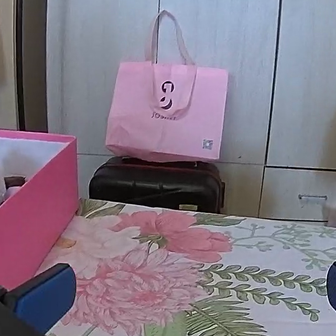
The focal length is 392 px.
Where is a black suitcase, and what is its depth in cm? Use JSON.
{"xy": [156, 182], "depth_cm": 102.3}
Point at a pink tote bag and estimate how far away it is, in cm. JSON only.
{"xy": [166, 113], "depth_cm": 104.4}
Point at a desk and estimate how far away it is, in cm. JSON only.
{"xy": [194, 268], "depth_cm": 44.9}
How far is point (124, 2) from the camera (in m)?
1.046
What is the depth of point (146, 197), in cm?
102.1
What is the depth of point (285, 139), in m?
1.194
